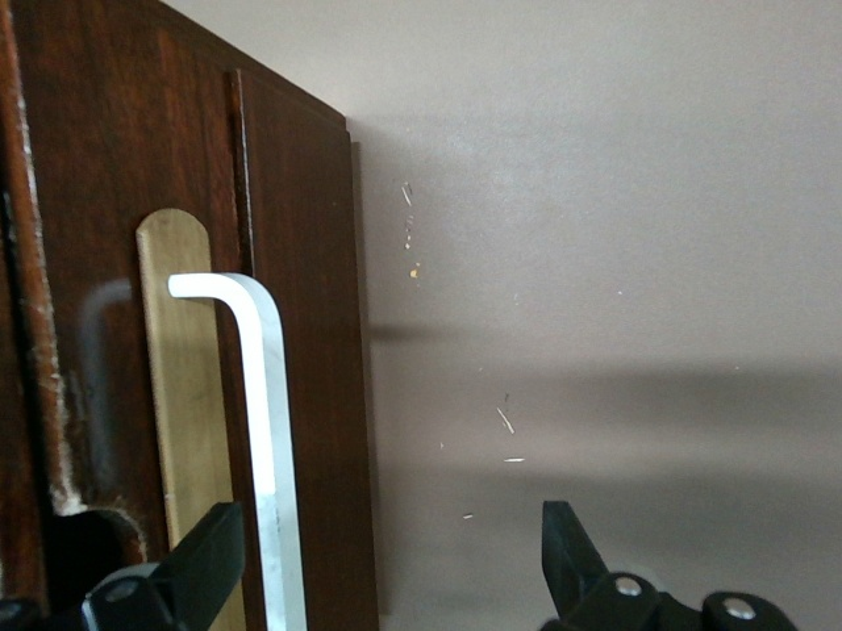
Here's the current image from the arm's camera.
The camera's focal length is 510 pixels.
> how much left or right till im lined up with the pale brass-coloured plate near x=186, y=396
From here, 6.5 cm left.
